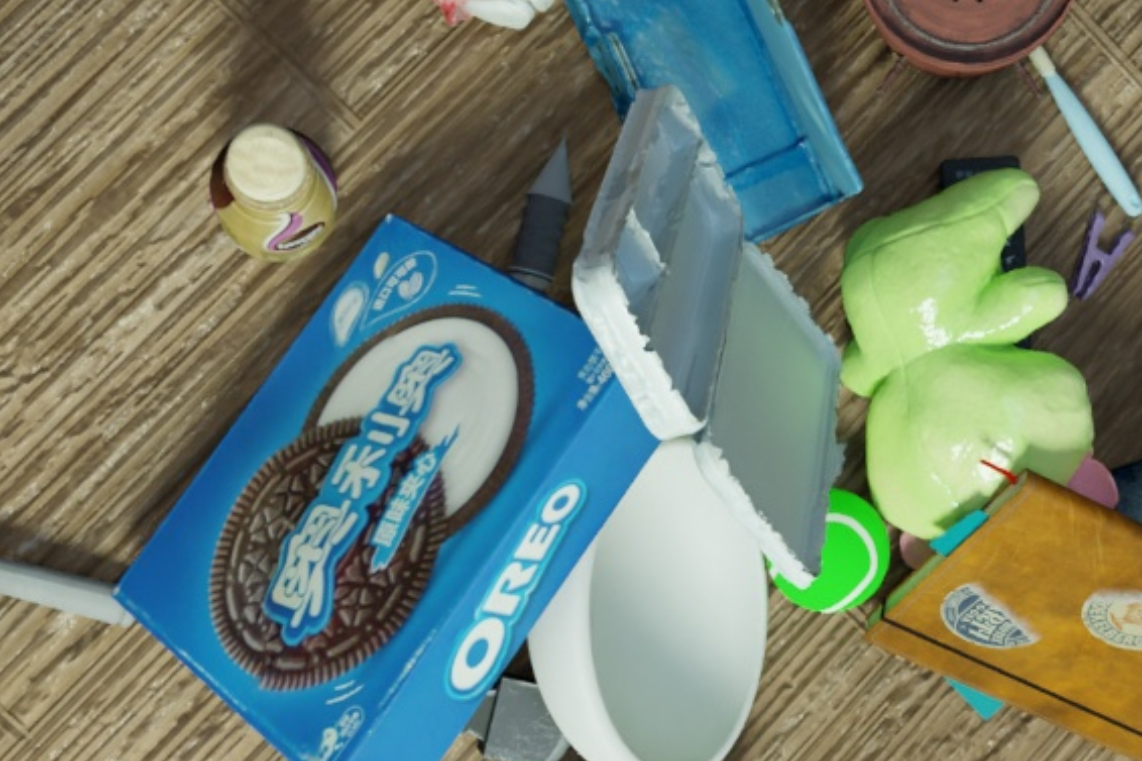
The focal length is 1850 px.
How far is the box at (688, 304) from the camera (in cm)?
85.6
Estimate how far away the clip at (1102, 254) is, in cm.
104.4
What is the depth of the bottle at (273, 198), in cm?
86.6
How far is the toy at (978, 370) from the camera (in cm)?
95.5
